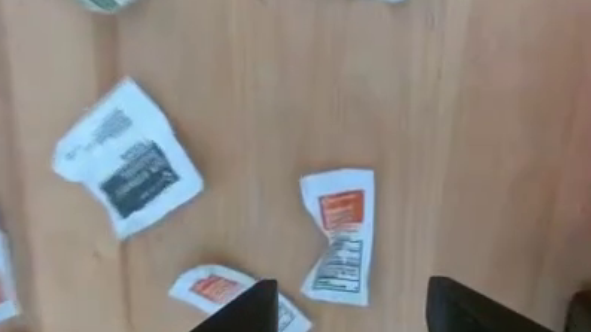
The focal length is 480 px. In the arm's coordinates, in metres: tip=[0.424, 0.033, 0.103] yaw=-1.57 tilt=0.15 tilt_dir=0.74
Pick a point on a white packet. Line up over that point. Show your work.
White packet: pixel (340, 189)
Going straight down, the gripper lands at: (353, 199)
Offset right in the image ≈ -0.006 m
Offset up in the image ≈ 0.005 m
Image right, in the arm's axes = (cos(yaw), sin(yaw)) = (cos(-1.57), sin(-1.57)) = (0.001, -1.000)
Image up, in the arm's axes = (-sin(yaw), cos(yaw)) = (1.000, 0.001)
Move = offset right × image right + offset up × image up = -0.006 × (0.001, -1.000) + 0.005 × (1.000, 0.001) = (0.005, 0.006) m
Target = tip + move = (0.424, 0.033) + (0.005, 0.006) = (0.429, 0.039) m
Distance to move = √(0.005² + 0.006²) = 0.008 m
Lined up already (within 0.02 m)? 0.008 < 0.02, so yes
